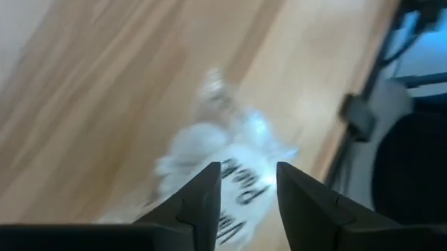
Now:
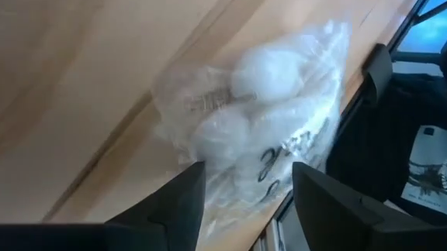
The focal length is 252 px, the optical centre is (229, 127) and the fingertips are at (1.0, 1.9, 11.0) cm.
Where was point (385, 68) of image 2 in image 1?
[363, 110]
